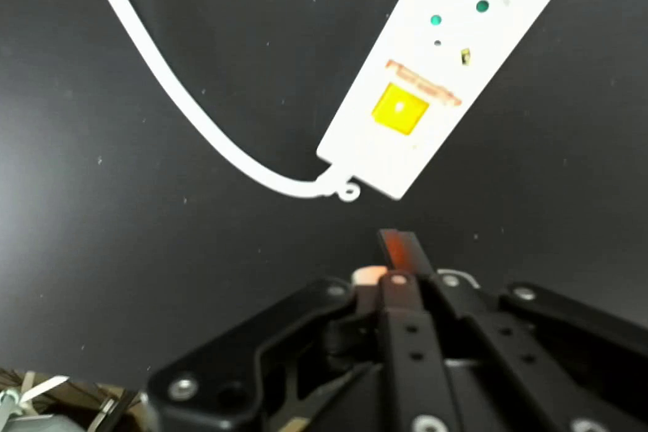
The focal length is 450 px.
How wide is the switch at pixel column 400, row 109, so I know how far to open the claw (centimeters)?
I'd estimate 2.0 centimeters.
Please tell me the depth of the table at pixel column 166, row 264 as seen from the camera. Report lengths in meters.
Roughly 0.353 meters from the viewpoint.
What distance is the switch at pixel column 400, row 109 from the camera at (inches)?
Somewhere near 8.7 inches.
